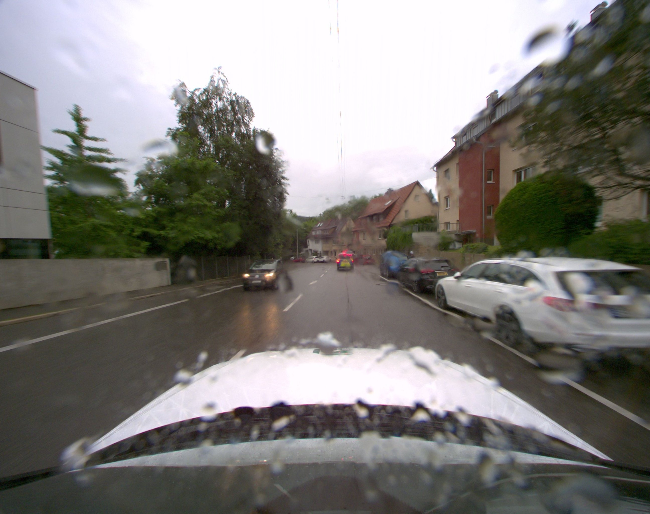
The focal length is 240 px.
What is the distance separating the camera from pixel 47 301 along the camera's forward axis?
7.87 metres

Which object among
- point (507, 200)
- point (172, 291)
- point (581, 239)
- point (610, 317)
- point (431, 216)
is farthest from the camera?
point (431, 216)

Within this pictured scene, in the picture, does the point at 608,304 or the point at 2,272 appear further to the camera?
the point at 2,272

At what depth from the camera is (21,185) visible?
8604mm

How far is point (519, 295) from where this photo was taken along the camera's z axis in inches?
153

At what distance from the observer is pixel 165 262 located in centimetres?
1316

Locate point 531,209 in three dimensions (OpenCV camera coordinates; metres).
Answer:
(6.58, -1.49, 7.93)

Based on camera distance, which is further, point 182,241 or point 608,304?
point 182,241

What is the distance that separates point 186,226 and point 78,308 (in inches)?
309

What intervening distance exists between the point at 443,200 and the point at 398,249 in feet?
23.9

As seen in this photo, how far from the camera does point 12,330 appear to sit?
17.6 ft

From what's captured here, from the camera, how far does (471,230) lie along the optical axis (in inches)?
775

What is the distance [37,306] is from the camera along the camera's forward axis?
7.52 m

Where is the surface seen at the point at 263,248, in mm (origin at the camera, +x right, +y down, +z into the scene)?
(-7546, -789, 27641)

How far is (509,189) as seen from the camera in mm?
8927

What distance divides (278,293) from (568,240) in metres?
10.0

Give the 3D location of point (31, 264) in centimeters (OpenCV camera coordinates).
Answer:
(-925, 28, 756)

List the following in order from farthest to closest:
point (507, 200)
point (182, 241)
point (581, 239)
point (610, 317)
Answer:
1. point (182, 241)
2. point (507, 200)
3. point (581, 239)
4. point (610, 317)

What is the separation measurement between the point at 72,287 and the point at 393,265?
15403 mm

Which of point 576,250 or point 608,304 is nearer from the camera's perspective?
point 608,304

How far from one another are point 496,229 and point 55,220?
60.2ft

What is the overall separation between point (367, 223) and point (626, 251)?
135 ft

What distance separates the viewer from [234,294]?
420 inches
